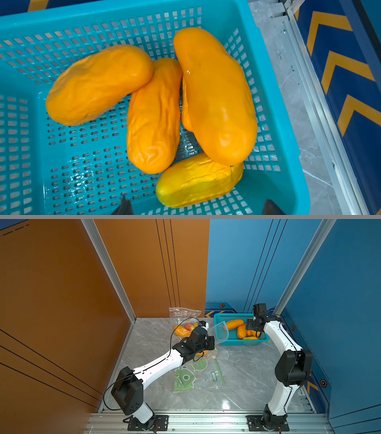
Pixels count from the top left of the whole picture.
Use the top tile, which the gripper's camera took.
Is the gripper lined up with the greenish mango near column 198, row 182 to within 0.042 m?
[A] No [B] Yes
A
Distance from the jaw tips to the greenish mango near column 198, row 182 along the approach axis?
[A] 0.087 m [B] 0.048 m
A
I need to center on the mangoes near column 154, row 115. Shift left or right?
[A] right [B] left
B
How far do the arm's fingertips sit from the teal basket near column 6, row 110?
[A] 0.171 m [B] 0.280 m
B
